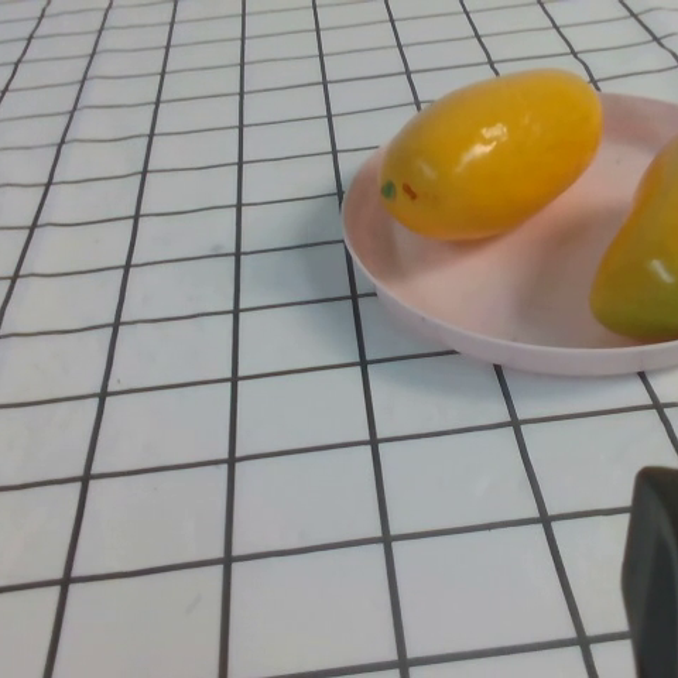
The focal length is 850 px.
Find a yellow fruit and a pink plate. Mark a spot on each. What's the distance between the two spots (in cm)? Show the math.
Yellow fruit: pixel (503, 144), depth ≈ 31.8 cm
Pink plate: pixel (503, 300), depth ≈ 33.4 cm
Difference in the image plane ≈ 5.7 cm
Depth difference = 33.4 - 31.8 = 1.6 cm
Straight-line distance = √(difference in the image plane² + depth difference²) = √(5.7² + 1.6²) = 5.9 cm
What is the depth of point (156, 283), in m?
0.368
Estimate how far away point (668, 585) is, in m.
0.088
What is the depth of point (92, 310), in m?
0.358
